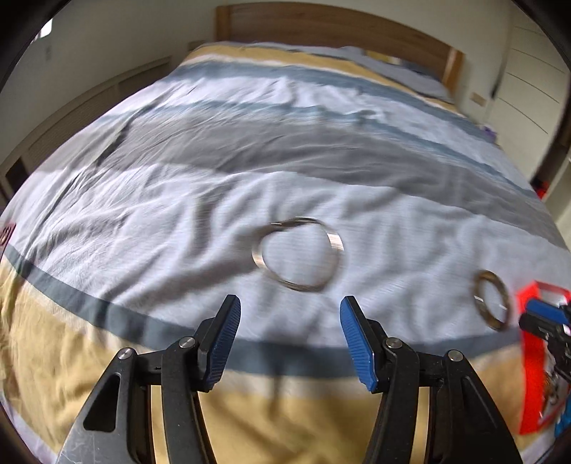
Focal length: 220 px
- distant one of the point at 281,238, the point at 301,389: the point at 281,238
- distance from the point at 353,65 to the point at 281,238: 123.5 cm
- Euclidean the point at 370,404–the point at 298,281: 10.9 cm
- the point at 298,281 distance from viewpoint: 16.7 cm
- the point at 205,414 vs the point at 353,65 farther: the point at 353,65
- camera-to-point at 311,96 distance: 46.1 cm
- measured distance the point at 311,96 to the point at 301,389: 57.6 cm
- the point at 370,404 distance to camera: 11.3 cm
